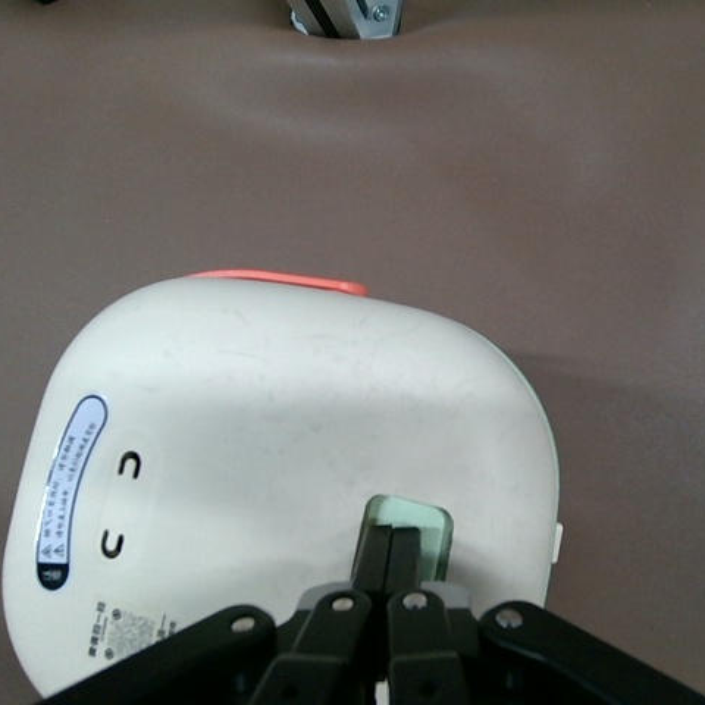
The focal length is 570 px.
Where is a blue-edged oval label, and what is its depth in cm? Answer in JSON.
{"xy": [71, 492], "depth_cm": 17.9}
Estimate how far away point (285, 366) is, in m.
0.17
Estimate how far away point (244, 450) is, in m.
0.17
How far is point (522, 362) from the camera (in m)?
0.34
